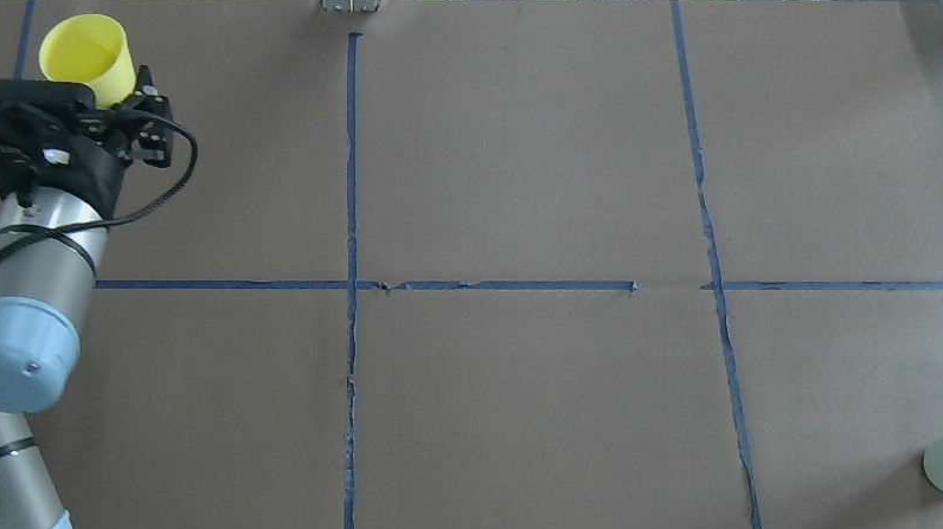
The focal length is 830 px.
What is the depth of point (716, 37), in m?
1.022
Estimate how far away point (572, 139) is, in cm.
96.9
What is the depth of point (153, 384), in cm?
85.6
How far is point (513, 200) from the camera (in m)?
0.936
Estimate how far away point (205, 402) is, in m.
0.851
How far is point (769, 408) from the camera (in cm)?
85.1
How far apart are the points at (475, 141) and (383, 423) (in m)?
0.363
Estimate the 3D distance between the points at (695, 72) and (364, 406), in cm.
58.5
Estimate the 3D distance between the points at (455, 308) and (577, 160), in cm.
23.9
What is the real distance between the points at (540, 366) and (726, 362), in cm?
19.5
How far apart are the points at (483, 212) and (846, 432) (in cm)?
44.0
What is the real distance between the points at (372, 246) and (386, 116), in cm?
17.5
